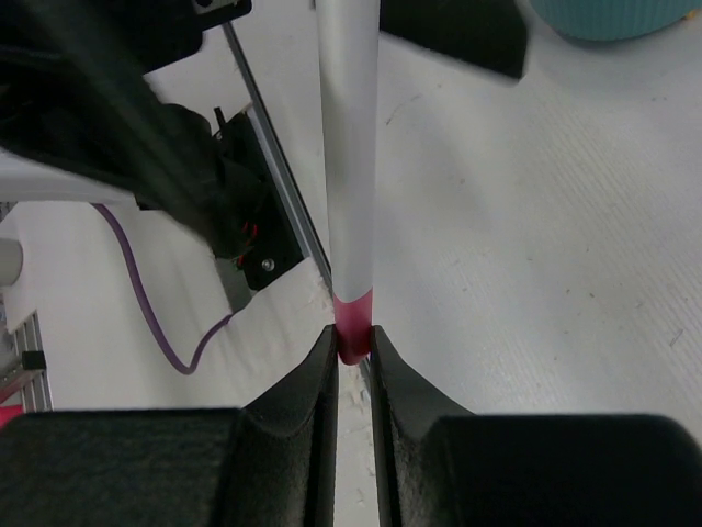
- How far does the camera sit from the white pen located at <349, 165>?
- Approximately 9.9 cm.
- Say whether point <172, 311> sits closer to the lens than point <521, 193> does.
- No.
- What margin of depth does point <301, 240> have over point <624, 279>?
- Approximately 13.7 cm.
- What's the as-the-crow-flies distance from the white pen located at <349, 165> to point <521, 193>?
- Approximately 27.4 cm.
